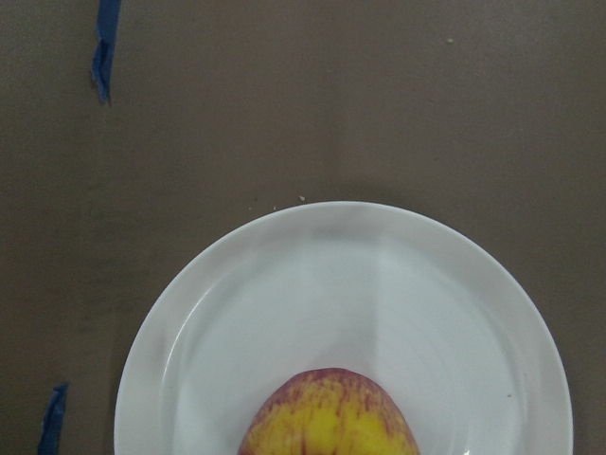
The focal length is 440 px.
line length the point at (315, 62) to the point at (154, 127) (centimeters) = 8.1
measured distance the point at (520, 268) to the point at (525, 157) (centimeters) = 5.1
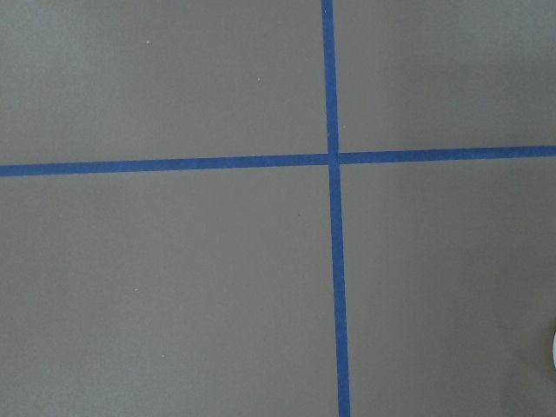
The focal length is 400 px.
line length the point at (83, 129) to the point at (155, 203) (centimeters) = 9.3
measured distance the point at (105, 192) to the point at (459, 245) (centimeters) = 31.4
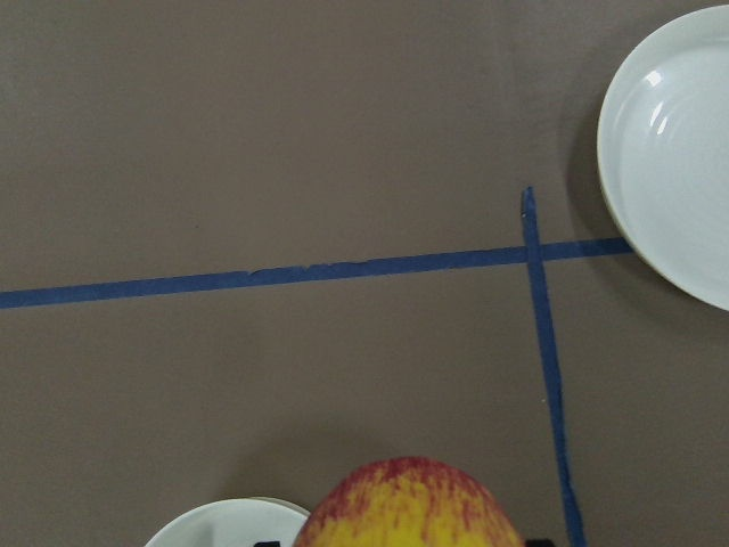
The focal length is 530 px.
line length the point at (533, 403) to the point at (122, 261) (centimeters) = 25.5
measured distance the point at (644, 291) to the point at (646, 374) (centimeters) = 4.8
